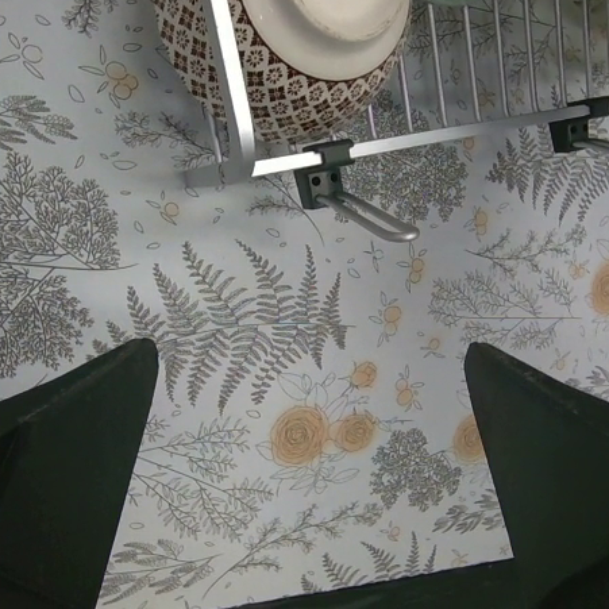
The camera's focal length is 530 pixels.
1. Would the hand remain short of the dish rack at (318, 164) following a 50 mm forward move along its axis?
Yep
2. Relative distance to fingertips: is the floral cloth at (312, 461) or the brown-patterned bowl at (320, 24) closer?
The answer is the brown-patterned bowl.
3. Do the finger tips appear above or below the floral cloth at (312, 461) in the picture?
The finger tips appear above the floral cloth at (312, 461) in the picture.
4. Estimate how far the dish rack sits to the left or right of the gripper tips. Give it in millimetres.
2 mm to the right or so.
